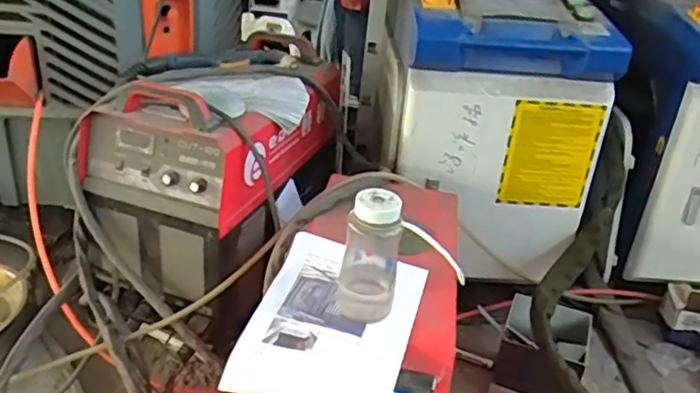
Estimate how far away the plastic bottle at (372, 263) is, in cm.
84.8
